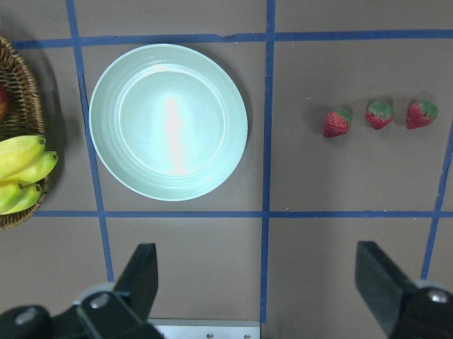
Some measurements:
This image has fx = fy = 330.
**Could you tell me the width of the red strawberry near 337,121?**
About 3.1 cm.

